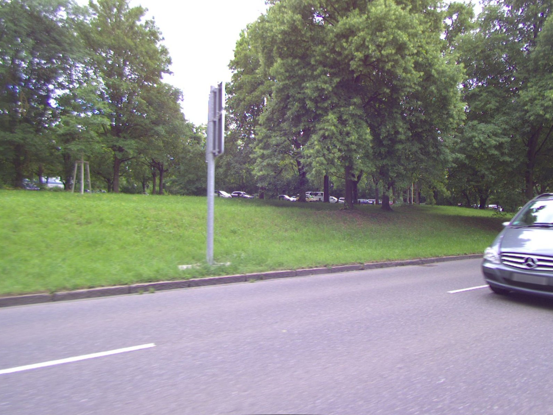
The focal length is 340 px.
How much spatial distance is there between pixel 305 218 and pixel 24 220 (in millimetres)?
9881

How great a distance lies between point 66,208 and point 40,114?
27.9m

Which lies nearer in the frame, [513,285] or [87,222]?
[513,285]

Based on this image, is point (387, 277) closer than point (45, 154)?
Yes

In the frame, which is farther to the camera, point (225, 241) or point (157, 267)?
point (225, 241)

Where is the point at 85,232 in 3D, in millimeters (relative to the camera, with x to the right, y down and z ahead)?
(-5363, 686, 9705)

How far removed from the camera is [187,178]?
110ft

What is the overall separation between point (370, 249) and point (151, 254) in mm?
6608

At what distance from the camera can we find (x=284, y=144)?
16.4 meters

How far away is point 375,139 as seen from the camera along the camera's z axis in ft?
52.6

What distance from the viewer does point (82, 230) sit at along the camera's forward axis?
32.5ft

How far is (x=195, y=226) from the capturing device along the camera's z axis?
1212 centimetres

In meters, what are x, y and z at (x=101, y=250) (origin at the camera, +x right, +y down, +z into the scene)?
(-4.41, 1.04, 8.70)

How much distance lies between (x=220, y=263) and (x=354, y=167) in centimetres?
870

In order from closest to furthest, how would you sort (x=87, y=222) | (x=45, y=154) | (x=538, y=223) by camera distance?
(x=538, y=223) < (x=87, y=222) < (x=45, y=154)

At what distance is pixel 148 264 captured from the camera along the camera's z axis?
304 inches

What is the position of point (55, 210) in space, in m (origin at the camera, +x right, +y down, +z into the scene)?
(-6.94, 0.09, 10.93)

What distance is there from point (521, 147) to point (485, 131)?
4353 mm

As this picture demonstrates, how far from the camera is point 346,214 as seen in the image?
662 inches

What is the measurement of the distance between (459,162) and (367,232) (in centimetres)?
813

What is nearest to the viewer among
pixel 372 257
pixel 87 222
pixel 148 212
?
pixel 372 257

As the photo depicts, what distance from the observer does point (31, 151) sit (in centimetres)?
3031

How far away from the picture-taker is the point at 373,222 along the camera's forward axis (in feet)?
53.6
